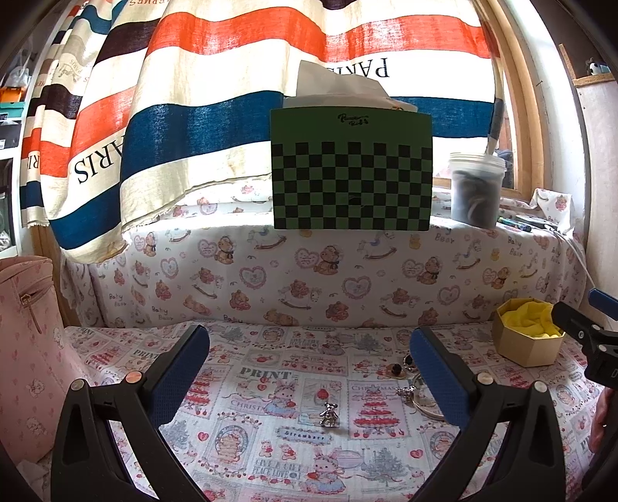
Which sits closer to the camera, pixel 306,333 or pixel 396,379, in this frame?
Pixel 396,379.
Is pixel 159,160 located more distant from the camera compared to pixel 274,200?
No.
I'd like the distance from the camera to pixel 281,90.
233 mm.
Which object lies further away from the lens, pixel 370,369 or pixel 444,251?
Pixel 444,251.
